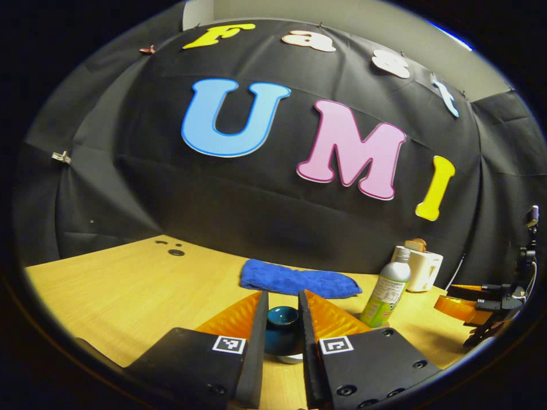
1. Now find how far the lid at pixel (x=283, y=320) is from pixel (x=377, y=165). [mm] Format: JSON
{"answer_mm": 588}
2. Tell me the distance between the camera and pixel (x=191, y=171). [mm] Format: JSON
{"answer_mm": 551}
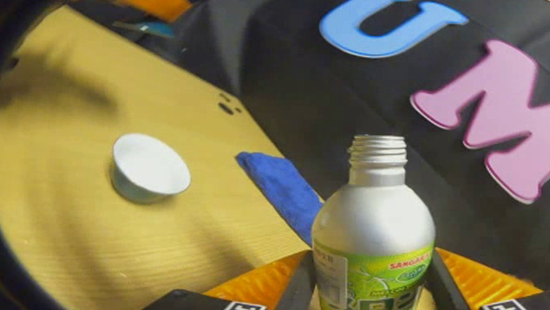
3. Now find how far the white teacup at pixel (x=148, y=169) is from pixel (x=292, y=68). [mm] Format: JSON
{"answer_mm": 481}
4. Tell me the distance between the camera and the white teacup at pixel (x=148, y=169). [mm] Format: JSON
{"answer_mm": 233}
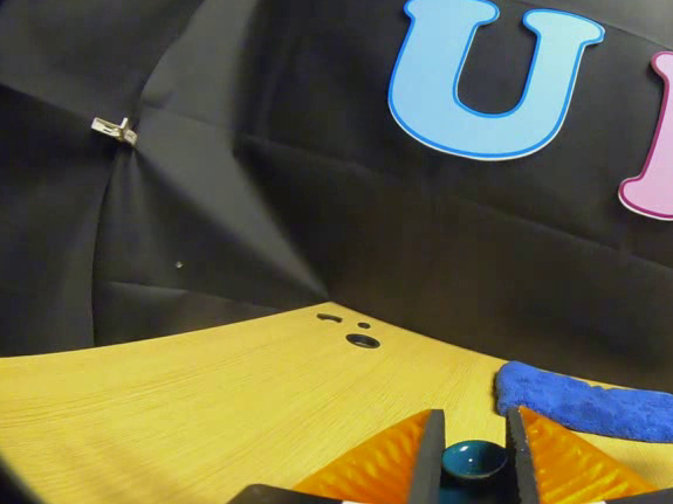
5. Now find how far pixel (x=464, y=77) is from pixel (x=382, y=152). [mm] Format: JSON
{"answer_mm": 197}
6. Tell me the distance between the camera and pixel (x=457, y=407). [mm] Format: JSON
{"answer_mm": 400}
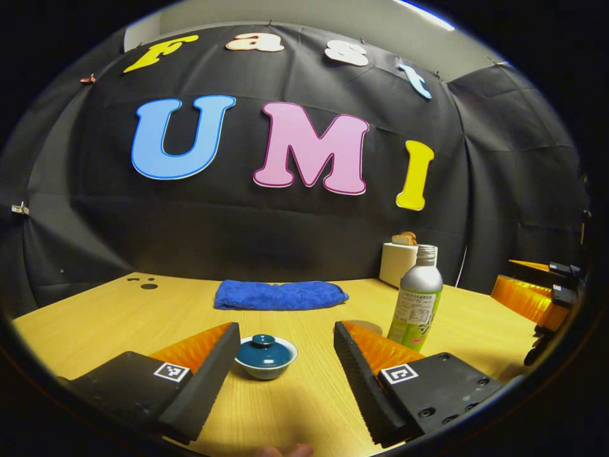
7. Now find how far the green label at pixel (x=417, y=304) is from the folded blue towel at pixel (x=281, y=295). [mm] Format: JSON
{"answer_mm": 342}
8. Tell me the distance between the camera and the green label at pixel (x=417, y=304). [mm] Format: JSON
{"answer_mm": 195}
